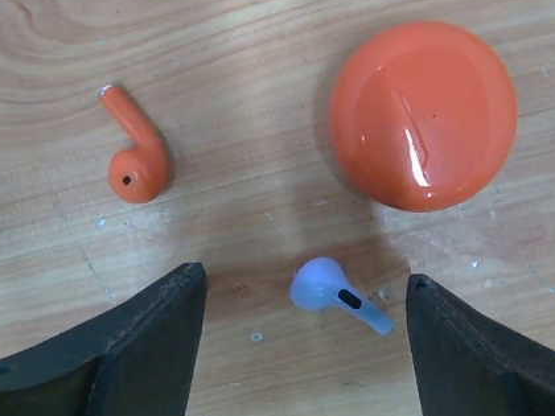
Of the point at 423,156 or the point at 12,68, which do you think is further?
the point at 12,68

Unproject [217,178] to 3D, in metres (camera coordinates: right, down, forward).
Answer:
(-0.017, -0.008, 0.150)

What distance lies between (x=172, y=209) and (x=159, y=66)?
0.040 meters

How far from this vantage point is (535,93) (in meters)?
0.146

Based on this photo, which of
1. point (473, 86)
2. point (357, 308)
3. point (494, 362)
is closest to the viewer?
point (494, 362)

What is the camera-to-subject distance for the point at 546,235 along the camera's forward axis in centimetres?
15.1

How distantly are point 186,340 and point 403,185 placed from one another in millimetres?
68

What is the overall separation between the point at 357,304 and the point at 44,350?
85 mm

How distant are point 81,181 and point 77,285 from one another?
0.031 metres

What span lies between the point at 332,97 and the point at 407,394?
0.306ft

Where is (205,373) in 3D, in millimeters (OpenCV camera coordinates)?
(-22, 50, 157)

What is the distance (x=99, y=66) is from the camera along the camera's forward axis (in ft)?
0.482

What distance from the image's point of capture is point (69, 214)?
0.498 feet

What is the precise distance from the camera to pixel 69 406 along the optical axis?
7.0 cm

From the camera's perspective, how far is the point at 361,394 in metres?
0.157

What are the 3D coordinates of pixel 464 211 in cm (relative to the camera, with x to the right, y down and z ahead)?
(5.5, 0.1, 15.0)

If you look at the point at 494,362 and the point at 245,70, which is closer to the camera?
the point at 494,362

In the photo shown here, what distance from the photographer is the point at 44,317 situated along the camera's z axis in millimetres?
155

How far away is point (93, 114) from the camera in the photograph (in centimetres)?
14.8

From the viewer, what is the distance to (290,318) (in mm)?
154

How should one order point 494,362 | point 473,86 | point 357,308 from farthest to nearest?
1. point 357,308
2. point 473,86
3. point 494,362

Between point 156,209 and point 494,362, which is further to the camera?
point 156,209

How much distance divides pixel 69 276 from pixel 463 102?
4.72 inches
